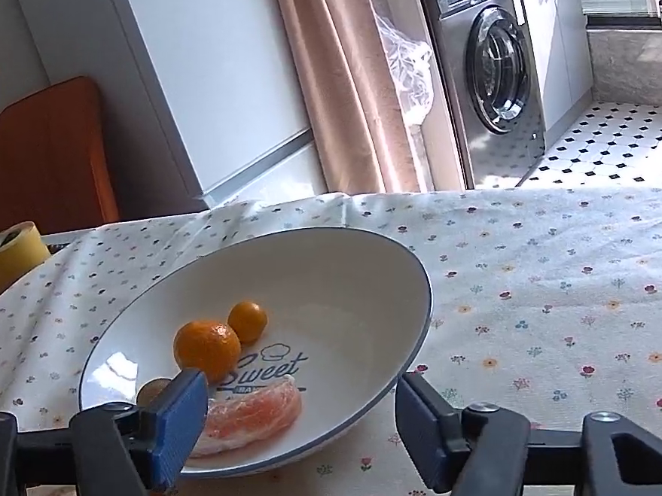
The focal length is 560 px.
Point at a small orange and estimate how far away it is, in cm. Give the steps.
Pixel: (208, 345)
Edge pixels: (178, 330), (235, 365)
Size in pixels = √((235 − 178)² + (365 − 330)²) = 67 px
Real size ≈ 3.9 cm
Distance = focal length × real size ÷ size in pixels = 560 × 3.9 ÷ 67 = 32.6 cm
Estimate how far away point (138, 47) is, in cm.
97.8
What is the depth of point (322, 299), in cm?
35.7
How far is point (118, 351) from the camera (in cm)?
34.1
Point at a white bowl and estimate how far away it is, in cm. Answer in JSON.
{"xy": [347, 297], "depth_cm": 34.7}
